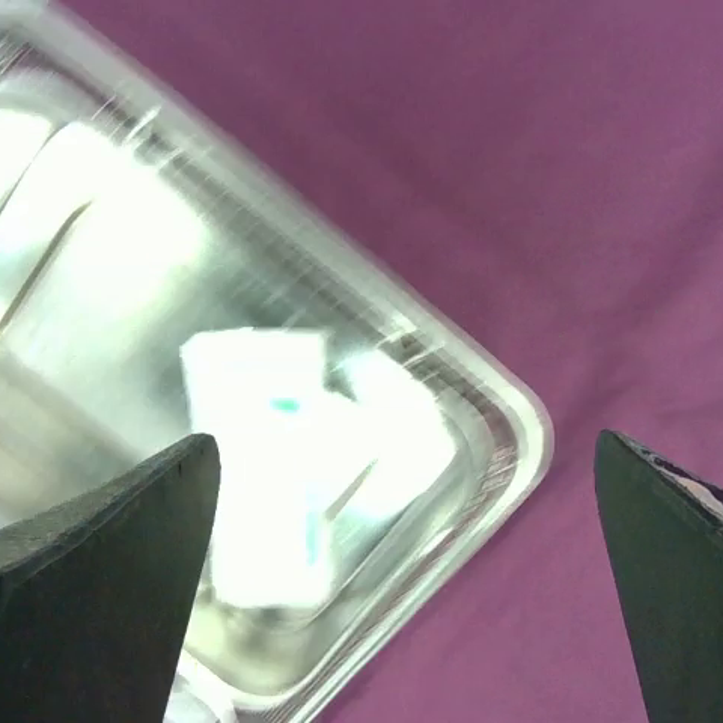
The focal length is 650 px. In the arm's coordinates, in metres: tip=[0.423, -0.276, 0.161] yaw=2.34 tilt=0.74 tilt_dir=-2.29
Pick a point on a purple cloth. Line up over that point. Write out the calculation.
Purple cloth: pixel (696, 192)
Where the gripper would land: (424, 380)
Gap right in the image ≈ 0.111 m
Gap up in the image ≈ 0.072 m
Image right, in the arm's axes = (cos(yaw), sin(yaw)) = (cos(2.34), sin(2.34)) = (-0.696, 0.718)
Image up, in the arm's axes = (-sin(yaw), cos(yaw)) = (-0.718, -0.696)
Move = gap right · image right + gap up · image up = 0.111 · (-0.696, 0.718) + 0.072 · (-0.718, -0.696) = (-0.129, 0.030) m
Goal = tip + move = (0.423, -0.276) + (-0.129, 0.030) = (0.294, -0.246) m
Length of the move = √((-0.129)² + 0.030²) = 0.132 m
Already lined up (within 0.02 m)? 0.132 ≥ 0.02, so no
